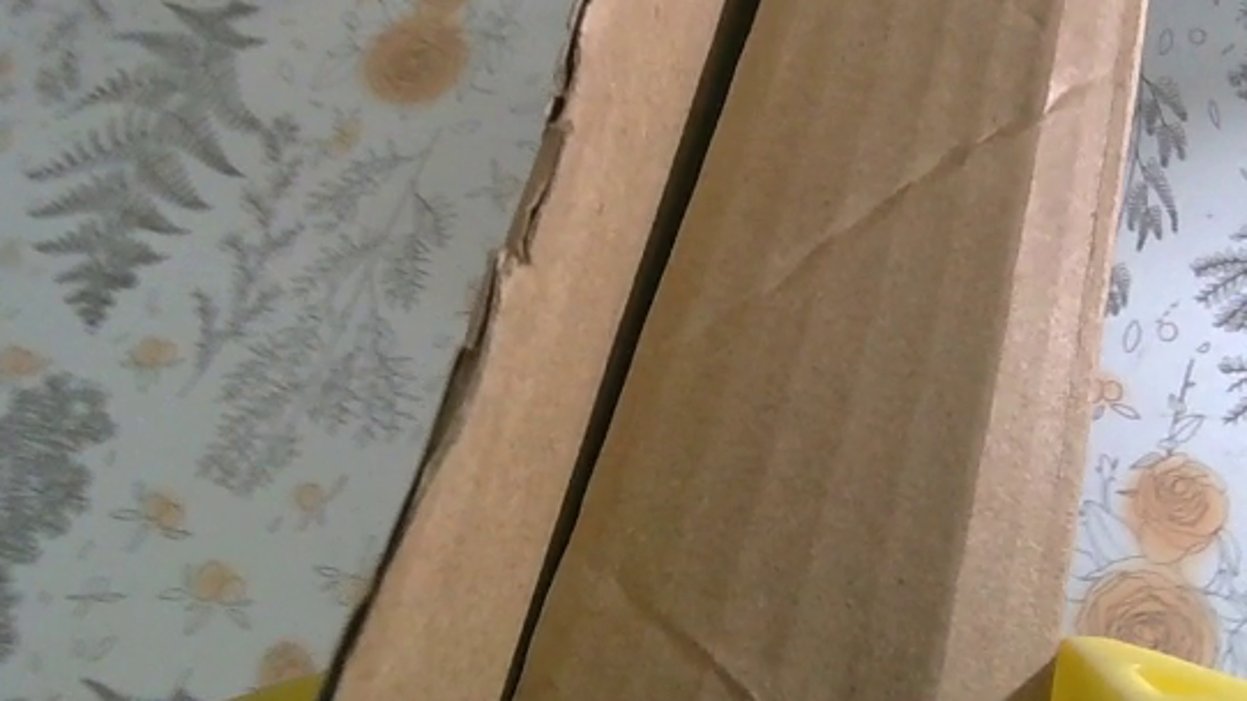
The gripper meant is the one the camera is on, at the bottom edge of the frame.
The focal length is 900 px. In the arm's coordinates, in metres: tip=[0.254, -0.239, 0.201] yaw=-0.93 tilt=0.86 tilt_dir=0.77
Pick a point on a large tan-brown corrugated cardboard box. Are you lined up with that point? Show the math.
Large tan-brown corrugated cardboard box: pixel (713, 642)
Going straight down, the gripper lands at: (742, 689)
Error right in the picture ≈ -0.002 m
Error up in the picture ≈ 0.004 m
Picture right, in the arm's axes = (cos(yaw), sin(yaw)) = (cos(-0.93), sin(-0.93)) = (0.598, -0.802)
Picture up, in the arm's axes = (-sin(yaw), cos(yaw)) = (0.802, 0.598)
Move = error right * picture right + error up * picture up = -0.002 * (0.598, -0.802) + 0.004 * (0.802, 0.598) = (0.002, 0.004) m
Goal = tip + move = (0.254, -0.239) + (0.002, 0.004) = (0.256, -0.235) m
Distance to move = sqrt(0.002^2 + 0.004^2) = 0.004 m
Lined up (within 0.02 m)? 0.004 < 0.02, so yes
